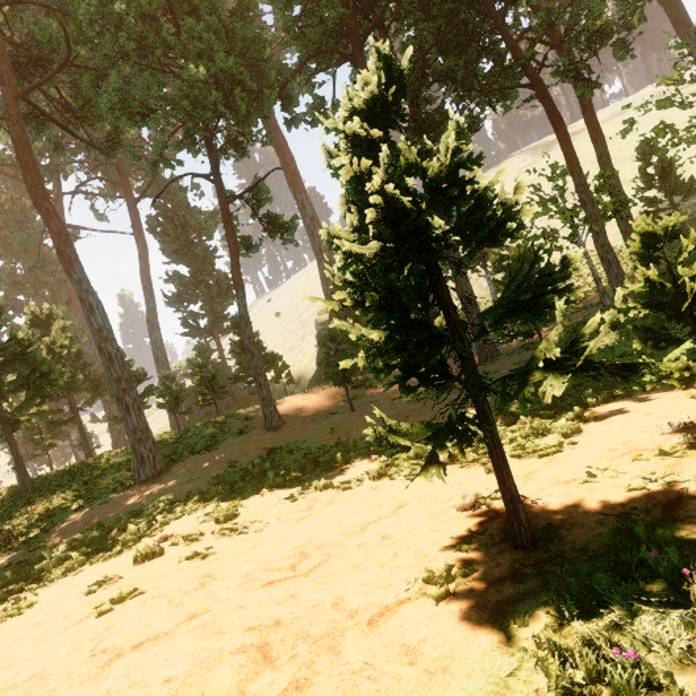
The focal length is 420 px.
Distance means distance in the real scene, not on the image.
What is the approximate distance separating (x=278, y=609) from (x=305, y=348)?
45457mm

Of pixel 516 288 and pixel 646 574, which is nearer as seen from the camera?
pixel 646 574

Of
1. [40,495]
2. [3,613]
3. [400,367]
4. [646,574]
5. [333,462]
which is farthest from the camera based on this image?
[40,495]

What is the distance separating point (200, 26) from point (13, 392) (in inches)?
719

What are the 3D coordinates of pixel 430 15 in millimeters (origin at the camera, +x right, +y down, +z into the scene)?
(3434, -13978, 18699)

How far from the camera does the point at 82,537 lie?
12.2 meters

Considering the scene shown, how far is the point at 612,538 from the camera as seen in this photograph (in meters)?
4.35

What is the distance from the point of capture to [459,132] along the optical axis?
4694 mm

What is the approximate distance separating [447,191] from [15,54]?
23.6 m

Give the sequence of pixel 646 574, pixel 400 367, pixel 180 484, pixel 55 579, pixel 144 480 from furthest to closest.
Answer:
pixel 144 480 > pixel 180 484 > pixel 55 579 > pixel 400 367 > pixel 646 574

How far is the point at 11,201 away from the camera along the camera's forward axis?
4909cm

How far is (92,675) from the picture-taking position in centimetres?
426

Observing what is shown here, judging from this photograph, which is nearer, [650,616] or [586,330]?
[650,616]

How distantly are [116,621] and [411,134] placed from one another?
22265 millimetres

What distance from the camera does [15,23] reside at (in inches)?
867

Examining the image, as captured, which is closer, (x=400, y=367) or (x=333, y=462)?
(x=400, y=367)

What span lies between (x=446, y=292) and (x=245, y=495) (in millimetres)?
9509

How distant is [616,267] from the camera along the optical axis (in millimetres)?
18825

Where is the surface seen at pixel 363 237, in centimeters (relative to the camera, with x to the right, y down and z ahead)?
(16, -120, 470)

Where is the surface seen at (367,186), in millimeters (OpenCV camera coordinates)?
(187, -1626, 4376)

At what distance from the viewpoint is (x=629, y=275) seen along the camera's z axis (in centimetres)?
2550

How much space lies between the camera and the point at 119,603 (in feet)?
20.2

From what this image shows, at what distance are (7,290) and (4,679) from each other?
60.4 metres
